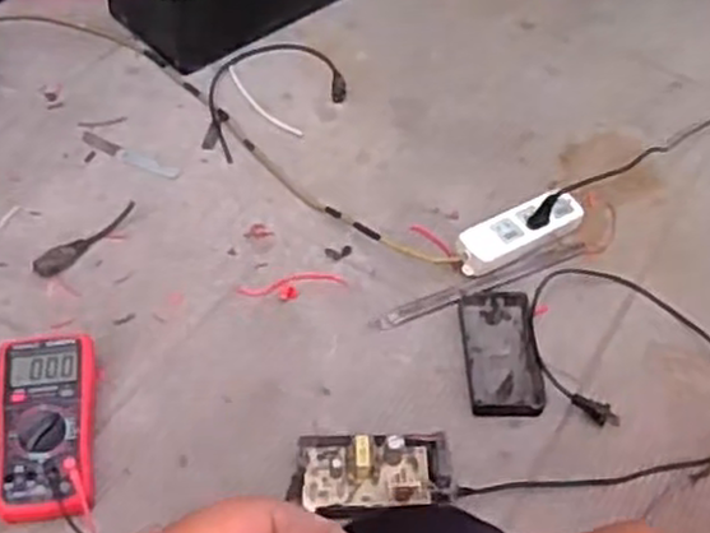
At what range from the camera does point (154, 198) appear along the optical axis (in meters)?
1.140

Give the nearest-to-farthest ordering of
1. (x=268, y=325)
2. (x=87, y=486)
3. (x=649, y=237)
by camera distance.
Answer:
1. (x=87, y=486)
2. (x=268, y=325)
3. (x=649, y=237)

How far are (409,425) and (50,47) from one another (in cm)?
75.3

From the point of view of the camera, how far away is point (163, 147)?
47.10 inches

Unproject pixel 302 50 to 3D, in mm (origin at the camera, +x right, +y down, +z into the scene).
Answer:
(-75, -310, 1329)

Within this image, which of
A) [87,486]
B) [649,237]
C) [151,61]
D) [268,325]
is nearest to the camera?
[87,486]

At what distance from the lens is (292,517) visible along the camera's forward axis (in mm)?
241

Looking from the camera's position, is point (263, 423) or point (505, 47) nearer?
point (263, 423)

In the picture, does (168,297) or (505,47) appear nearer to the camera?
(168,297)

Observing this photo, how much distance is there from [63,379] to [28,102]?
0.475 meters

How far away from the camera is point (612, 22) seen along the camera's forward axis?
145.9cm

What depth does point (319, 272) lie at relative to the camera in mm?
1079

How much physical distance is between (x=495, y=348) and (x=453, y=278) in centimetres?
11.1

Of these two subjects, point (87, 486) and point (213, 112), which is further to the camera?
point (213, 112)

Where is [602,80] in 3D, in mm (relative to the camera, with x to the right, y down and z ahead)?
(355, -266, 1313)

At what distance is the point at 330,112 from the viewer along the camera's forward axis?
1255 millimetres

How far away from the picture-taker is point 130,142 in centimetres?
120.1

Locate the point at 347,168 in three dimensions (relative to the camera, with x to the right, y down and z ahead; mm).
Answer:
(-10, -126, 1194)

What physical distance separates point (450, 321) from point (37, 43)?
71.6cm

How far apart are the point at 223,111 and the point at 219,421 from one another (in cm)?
46.3

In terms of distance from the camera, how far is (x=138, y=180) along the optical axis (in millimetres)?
1157

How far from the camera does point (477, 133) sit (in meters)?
1.238

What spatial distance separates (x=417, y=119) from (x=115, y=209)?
1.373ft
